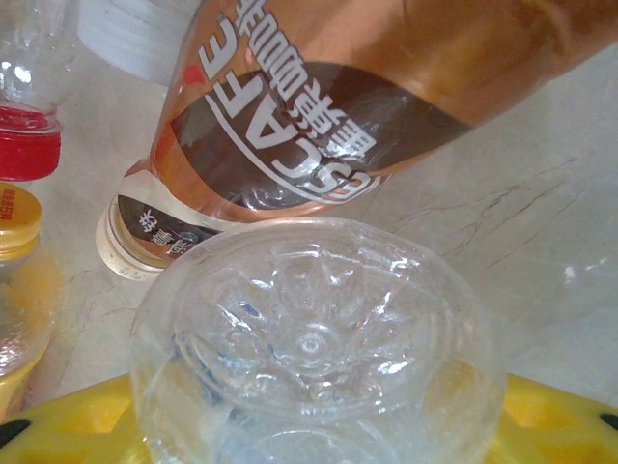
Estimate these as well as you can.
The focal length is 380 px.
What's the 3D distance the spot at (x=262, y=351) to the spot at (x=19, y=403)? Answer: About 23.1 centimeters apart.
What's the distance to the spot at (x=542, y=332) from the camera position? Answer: Close to 10.8 centimeters.
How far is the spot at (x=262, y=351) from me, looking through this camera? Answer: It's 7.4 centimeters away.
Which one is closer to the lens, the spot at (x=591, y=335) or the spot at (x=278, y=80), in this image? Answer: That would be the spot at (x=278, y=80).
